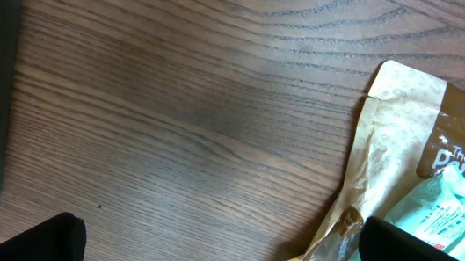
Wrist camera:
Toward the pale green plastic wipes packet seen at column 442, row 214, the beige-and-brown snack bag seen at column 426, row 128 must move in the image in this vertical direction: down.
Relative to the pale green plastic wipes packet seen at column 442, row 214, the gripper is on the left.
The sideways direction that takes the gripper toward the beige-and-brown snack bag seen at column 426, row 128 is right.
